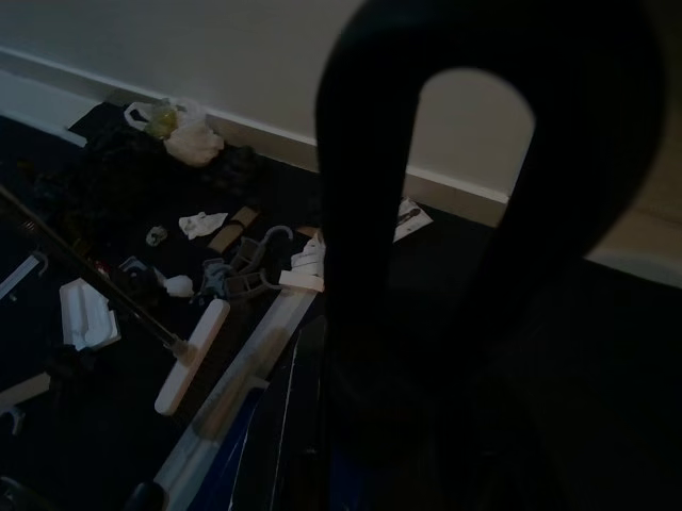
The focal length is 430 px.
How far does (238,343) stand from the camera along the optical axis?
762 mm

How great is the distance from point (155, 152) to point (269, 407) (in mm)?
950

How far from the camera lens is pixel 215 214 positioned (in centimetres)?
92.2

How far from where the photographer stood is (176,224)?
36.26 inches

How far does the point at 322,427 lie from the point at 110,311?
2.847 feet

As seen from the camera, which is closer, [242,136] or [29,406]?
[29,406]

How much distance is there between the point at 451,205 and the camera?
837 mm

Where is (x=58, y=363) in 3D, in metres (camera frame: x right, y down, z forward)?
(-0.476, 0.190, 0.730)

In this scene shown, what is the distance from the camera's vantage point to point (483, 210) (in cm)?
80.2

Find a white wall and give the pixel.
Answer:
(213,43)

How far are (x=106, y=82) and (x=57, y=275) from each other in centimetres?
54.0

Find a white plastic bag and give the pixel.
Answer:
(181, 133)

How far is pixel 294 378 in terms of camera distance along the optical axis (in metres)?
0.08

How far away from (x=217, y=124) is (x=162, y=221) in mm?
263

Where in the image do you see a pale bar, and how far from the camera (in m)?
(191, 358), 0.632 m

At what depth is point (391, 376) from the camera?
0.07 metres

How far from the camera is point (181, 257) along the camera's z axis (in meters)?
0.87

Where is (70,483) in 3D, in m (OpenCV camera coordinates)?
(-0.415, 0.361, 0.669)

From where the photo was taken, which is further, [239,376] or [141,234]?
[141,234]
